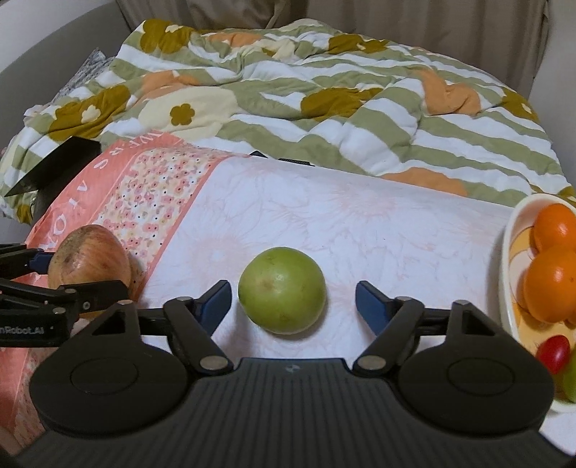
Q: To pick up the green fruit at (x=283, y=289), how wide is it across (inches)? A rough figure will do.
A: roughly 2in
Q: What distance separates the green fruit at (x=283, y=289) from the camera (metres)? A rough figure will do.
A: Its depth is about 0.14m.
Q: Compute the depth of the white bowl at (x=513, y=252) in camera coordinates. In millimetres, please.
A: Maybe 170mm.
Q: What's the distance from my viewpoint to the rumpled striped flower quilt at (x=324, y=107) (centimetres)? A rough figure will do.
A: Its depth is about 57cm.
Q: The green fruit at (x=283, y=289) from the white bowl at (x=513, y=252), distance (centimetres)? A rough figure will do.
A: That's roughly 20cm.
